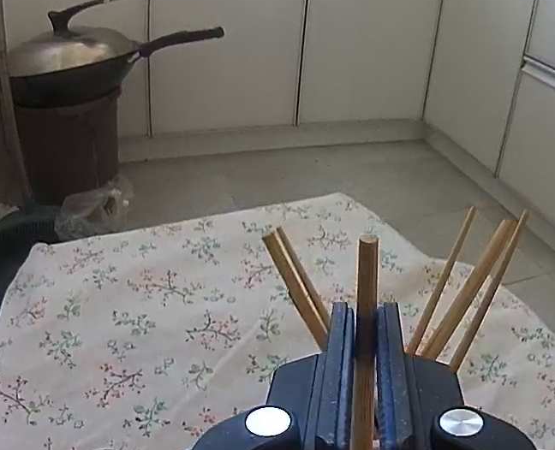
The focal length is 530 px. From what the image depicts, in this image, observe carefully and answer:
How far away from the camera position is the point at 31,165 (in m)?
1.061

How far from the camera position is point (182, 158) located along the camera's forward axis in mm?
1423

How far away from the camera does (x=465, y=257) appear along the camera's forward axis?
1101 mm

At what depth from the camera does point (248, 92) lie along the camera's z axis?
1368mm

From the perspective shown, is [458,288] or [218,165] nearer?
[458,288]

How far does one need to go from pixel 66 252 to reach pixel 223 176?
764mm

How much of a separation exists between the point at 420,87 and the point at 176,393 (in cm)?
128.2

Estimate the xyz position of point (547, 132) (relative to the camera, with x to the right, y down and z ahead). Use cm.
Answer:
(58.7, -20.1, 103.5)

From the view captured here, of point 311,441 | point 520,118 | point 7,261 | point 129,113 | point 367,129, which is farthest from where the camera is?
point 367,129

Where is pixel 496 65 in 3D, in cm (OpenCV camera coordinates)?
(53.0, -39.3, 117.6)

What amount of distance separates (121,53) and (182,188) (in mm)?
423

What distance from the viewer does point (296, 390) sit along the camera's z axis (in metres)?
0.093

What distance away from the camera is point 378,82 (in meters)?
1.450

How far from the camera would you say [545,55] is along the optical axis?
3.283 feet

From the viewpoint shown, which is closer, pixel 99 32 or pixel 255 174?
pixel 99 32

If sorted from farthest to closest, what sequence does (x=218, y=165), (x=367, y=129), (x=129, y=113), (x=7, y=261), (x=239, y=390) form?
(x=367, y=129) > (x=218, y=165) > (x=129, y=113) > (x=7, y=261) > (x=239, y=390)

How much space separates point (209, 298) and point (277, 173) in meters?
0.859

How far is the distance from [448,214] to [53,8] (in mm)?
1085

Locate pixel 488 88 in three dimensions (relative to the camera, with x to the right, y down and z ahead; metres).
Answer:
(0.525, -0.344, 1.221)

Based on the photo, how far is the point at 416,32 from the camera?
1.387 m

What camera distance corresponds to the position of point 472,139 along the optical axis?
1.326m

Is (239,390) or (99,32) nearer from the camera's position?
(239,390)

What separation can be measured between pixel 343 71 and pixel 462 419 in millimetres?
1408
